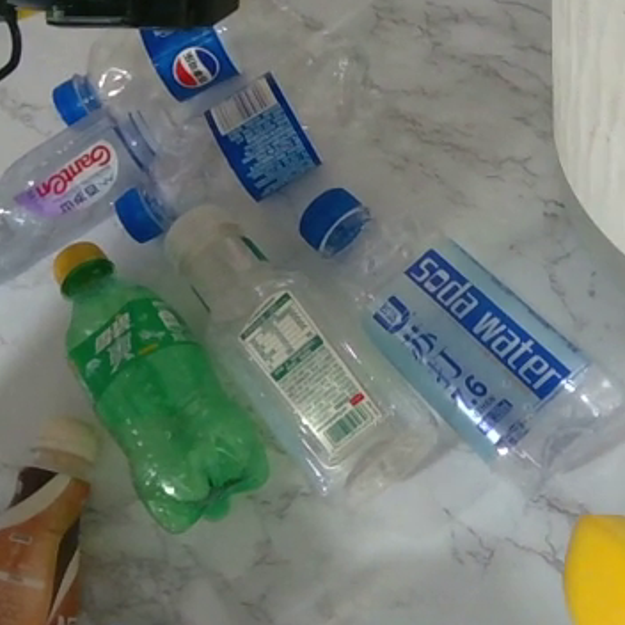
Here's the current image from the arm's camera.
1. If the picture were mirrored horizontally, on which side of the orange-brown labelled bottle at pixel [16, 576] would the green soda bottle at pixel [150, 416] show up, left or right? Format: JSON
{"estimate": "left"}
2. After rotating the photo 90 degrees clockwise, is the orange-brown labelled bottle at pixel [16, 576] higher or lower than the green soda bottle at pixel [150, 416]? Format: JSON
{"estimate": "higher"}
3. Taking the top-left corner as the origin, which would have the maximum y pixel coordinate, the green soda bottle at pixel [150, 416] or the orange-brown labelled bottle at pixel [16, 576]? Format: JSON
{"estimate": "the orange-brown labelled bottle"}
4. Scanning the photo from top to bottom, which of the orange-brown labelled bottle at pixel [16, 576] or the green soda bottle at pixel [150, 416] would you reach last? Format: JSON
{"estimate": "the orange-brown labelled bottle"}
